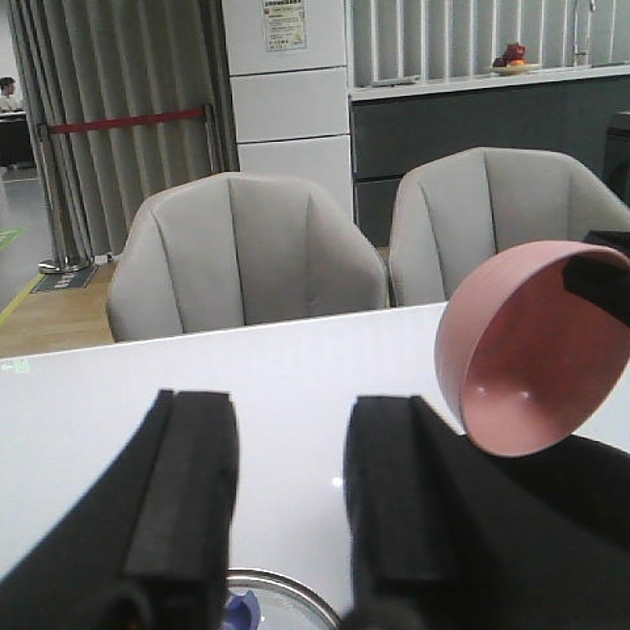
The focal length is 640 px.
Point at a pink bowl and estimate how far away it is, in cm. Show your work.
Pixel: (530, 355)
Endpoints: (535, 242), (535, 450)
Apparent size = 450 − 242 = 208 px
True size ≈ 12.4 cm
Distance = focal length × true size ÷ apparent size = 640 × 12.4 ÷ 208 = 38.2 cm
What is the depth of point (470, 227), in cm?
124.4
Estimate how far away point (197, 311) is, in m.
1.185
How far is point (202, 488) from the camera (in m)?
0.089
